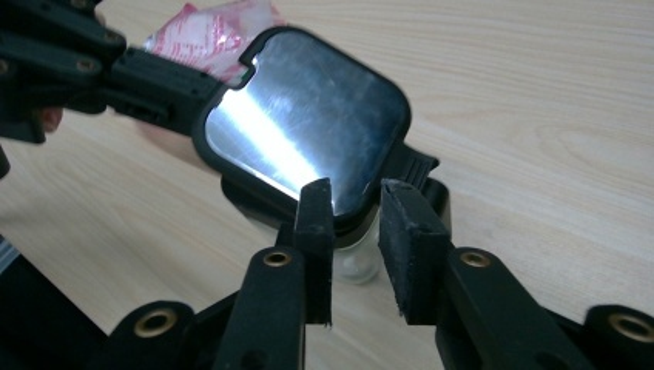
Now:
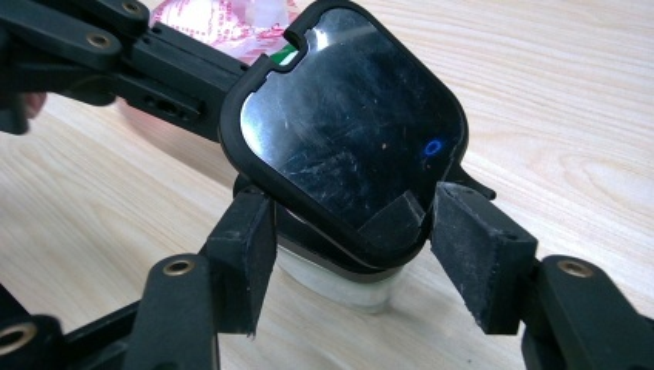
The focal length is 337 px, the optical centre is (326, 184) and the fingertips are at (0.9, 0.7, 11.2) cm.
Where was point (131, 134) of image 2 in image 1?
[146, 144]
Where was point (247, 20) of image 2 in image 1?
[240, 31]
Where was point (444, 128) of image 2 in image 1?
[385, 112]
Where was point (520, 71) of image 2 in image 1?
[498, 51]
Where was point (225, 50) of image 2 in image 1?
[219, 60]
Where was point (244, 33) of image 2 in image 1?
[236, 43]
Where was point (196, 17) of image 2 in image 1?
[194, 33]
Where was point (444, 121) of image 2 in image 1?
[385, 106]
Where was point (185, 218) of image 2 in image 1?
[195, 212]
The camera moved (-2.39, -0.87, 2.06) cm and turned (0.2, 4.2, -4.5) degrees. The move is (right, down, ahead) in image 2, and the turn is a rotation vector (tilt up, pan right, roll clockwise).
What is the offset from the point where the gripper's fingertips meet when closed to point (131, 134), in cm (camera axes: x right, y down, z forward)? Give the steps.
Same point in image 1: (146, 144)
Lens distortion: small
Without the rotation = (146, 144) rotated by (-0.2, -4.2, 4.5) degrees = (117, 128)
Parallax in x = 117 - 131 = -14 px
Pixels from centre = 117 - 326 = -209 px
Depth = (focal length × move right - pixels from centre × move ahead) / parallax = (337 × (-2.39) - (-209) × 2.06) / (-14) = (-805.43 - (-430.54)) / (-14) = -374.89 / (-14) = 26.8 cm
Right of the camera ≈ -15.7 cm
Down from the camera ≈ -4.0 cm
Offset = (right, down, depth) - fingertips = (-15.7, -4.0, 26.8) - (0.9, 0.7, 11.2) = (-16.6, -4.7, 15.6) cm
Would closing now pinch that exact spot? no
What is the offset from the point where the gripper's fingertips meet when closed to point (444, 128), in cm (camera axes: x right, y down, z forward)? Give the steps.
Same point in image 1: (385, 112)
Lens distortion: small
Without the rotation = (385, 112) rotated by (-0.2, -4.2, 4.5) degrees = (365, 118)
Parallax in x = 365 - 444 = -79 px
Pixels from centre = 365 - 326 = 39 px
Depth = (focal length × move right - pixels from centre × move ahead) / parallax = (337 × (-2.39) - 39 × 2.06) / (-79) = (-805.43 - 80.34) / (-79) = -885.77 / (-79) = 11.2 cm
Right of the camera = (x - centre x) × depth / focal length = (444 - 326) × 11.2 / 337 = 3.9 cm
Down from the camera = (y - centre y) × depth / focal length = (128 - 184) × 11.2 / 337 = -1.9 cm
Offset = (right, down, depth) - fingertips = (3.9, -1.9, 11.2) - (0.9, 0.7, 11.2) = (3.0, -2.6, 0.0) cm
Would closing now pinch that exact spot? no
